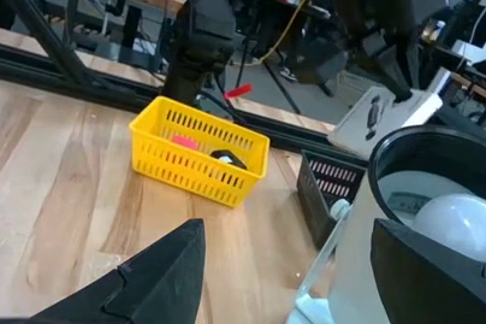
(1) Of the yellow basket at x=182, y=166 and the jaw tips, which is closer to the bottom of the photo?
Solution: The jaw tips
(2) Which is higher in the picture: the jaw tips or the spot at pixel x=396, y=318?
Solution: The jaw tips
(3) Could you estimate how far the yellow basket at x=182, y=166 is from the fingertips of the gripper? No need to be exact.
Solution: About 33 cm
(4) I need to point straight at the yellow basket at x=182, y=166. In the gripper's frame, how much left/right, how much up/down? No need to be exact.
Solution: 9 cm to the left / 9 cm down
